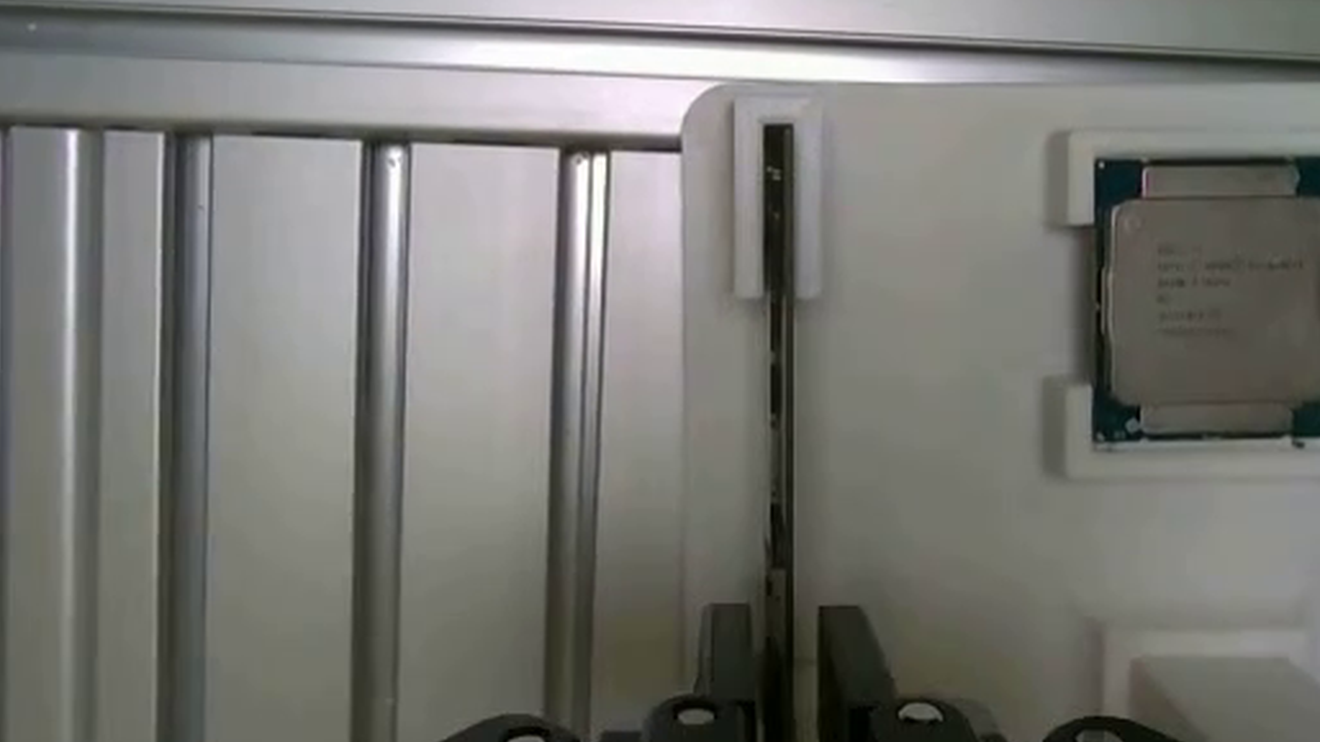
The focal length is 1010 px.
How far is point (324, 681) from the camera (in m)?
0.205
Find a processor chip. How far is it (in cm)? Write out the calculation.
Location: (1218, 283)
Opposite edges: (1215, 163), (1215, 437)
Apparent size = 437 − 163 = 274 px
Actual size ≈ 5.0 cm
Depth = focal length × actual size / apparent size = 1010 × 5.0 / 274 = 18.4 cm
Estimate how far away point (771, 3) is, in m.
0.200
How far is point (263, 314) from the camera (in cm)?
20.3
